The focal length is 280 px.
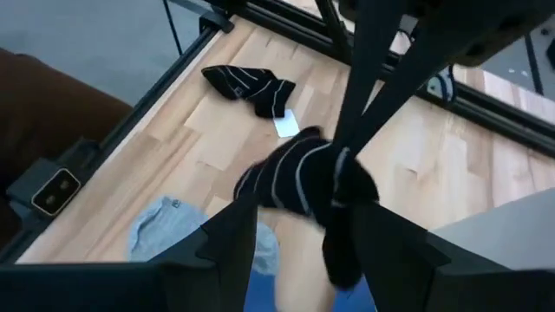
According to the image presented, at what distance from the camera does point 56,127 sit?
19.63 inches

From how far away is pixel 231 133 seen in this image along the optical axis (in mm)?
411

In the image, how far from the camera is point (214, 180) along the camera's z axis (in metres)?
0.37

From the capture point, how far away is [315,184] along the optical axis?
11.3 centimetres

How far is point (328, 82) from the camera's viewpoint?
1.665 ft

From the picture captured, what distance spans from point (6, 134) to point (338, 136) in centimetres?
59.3

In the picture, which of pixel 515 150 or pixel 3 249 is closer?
pixel 3 249

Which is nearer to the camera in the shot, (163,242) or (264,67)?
(163,242)

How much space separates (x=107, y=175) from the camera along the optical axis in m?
0.34

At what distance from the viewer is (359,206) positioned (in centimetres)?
9.7

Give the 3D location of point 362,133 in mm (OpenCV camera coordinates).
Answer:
(33, -10, 111)

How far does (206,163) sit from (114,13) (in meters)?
1.56

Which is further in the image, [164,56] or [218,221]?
[164,56]

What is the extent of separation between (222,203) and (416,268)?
1.027 ft

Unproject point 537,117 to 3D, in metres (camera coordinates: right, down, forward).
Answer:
(0.523, -0.081, 0.563)

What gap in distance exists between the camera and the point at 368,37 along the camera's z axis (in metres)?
0.11

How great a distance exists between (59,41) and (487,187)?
174.9 cm

